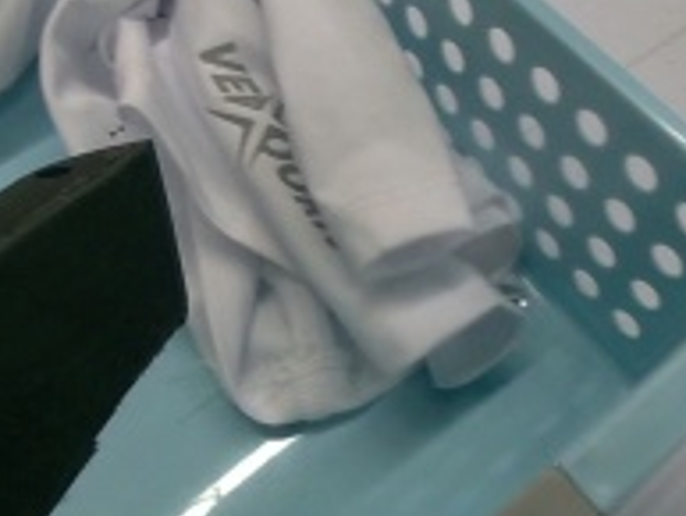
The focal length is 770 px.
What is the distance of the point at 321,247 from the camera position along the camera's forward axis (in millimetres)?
190

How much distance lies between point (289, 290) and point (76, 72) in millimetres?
90

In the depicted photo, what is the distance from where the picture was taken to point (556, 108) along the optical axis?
167 mm

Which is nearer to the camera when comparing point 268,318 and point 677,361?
point 677,361

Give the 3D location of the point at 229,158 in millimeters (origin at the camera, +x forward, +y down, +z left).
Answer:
(206, -26, 28)

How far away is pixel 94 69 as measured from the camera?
23.7 cm

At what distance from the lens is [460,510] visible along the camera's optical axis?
189mm

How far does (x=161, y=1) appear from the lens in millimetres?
236

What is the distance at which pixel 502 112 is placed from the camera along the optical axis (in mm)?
186

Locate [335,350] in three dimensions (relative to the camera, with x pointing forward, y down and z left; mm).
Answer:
(199, 23, 1)

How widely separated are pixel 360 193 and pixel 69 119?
9.1 cm

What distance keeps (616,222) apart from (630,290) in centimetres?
1.9

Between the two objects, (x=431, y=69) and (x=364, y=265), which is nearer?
(x=364, y=265)

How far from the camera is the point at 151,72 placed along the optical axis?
211mm

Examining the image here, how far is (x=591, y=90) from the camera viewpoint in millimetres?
154

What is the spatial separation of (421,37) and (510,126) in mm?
36

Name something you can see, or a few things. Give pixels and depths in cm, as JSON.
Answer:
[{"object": "basket", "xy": [666, 240], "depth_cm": 15.6}, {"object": "crumpled white garment", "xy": [311, 169], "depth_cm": 18.4}]
